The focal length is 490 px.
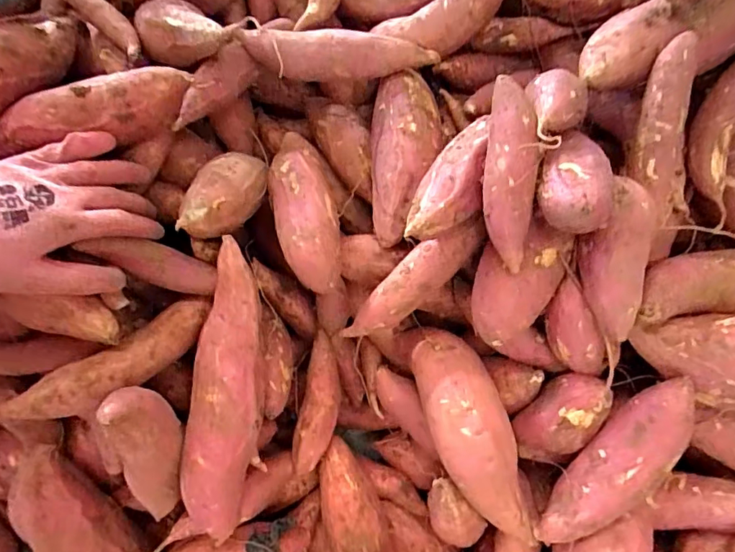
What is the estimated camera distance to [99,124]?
381 mm

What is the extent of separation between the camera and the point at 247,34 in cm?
44.1

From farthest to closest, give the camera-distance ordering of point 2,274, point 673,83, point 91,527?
point 91,527 > point 673,83 > point 2,274

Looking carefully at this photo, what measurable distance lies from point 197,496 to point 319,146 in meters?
0.33

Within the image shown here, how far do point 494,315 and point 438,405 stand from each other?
0.09 meters

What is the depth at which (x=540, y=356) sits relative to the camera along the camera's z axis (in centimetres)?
42.3

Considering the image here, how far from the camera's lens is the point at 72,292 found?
1.139 feet

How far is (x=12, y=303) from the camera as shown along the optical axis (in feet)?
1.13

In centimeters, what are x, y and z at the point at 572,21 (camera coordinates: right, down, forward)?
(18.0, -22.3, 43.2)

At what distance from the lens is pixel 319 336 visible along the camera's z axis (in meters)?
0.46

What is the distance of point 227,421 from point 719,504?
1.338ft

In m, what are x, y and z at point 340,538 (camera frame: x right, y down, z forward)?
(-0.024, 0.240, 0.451)

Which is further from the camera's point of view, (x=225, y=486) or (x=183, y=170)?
(x=183, y=170)

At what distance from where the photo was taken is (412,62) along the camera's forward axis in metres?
0.43

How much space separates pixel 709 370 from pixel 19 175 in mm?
513

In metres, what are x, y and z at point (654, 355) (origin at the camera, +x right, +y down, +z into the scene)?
(0.220, 0.061, 0.378)

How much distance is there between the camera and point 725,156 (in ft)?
1.29

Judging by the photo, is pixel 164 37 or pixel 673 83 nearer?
pixel 673 83

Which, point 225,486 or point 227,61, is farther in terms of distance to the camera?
point 227,61

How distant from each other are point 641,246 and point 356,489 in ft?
1.04

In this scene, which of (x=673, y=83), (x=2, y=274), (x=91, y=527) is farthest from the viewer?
(x=91, y=527)

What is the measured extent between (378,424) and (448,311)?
17.2 centimetres

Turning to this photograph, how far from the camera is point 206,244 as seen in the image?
42.2 cm
